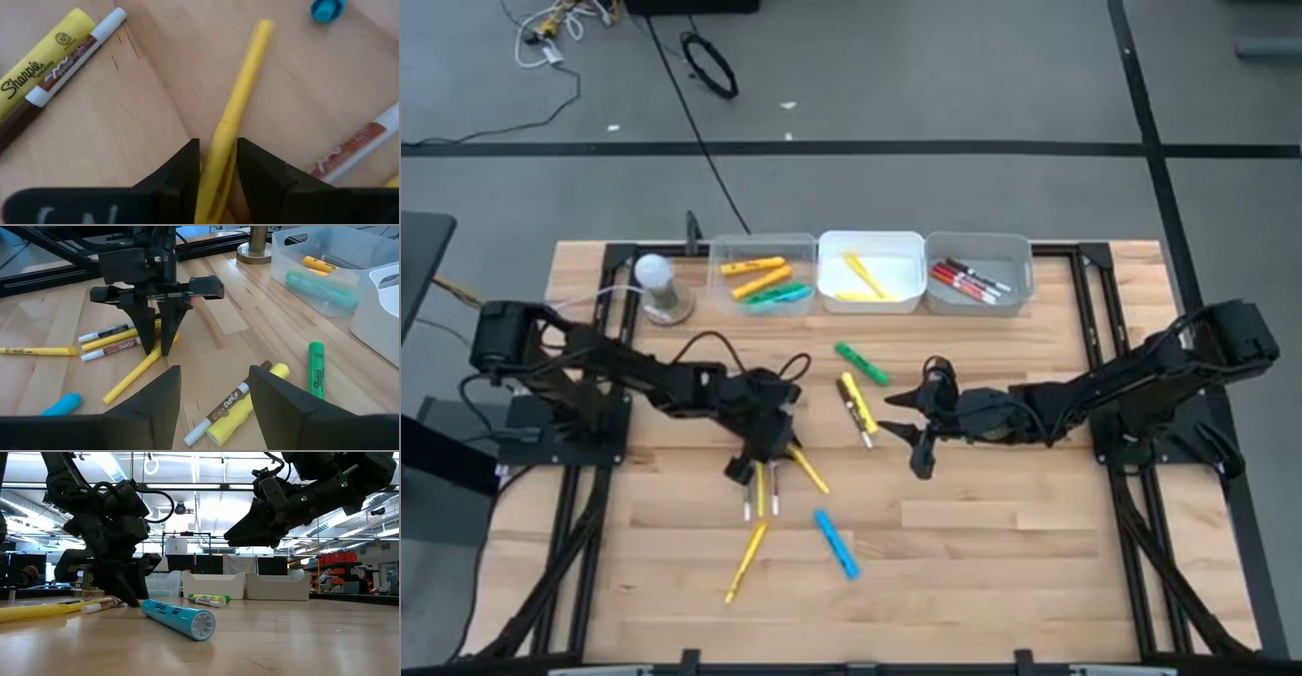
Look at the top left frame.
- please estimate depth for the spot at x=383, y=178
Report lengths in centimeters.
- By my estimate, the spot at x=383, y=178 is 9.4 cm from the camera.
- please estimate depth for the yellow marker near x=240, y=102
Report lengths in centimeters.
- By my estimate, the yellow marker near x=240, y=102 is 11.1 cm from the camera.
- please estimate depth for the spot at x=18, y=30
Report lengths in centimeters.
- By my estimate, the spot at x=18, y=30 is 16.2 cm from the camera.
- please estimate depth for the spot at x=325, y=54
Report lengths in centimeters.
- By my estimate, the spot at x=325, y=54 is 11.9 cm from the camera.
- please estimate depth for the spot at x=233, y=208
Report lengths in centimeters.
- By my estimate, the spot at x=233, y=208 is 9.4 cm from the camera.
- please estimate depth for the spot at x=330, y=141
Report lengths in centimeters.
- By my estimate, the spot at x=330, y=141 is 10.3 cm from the camera.
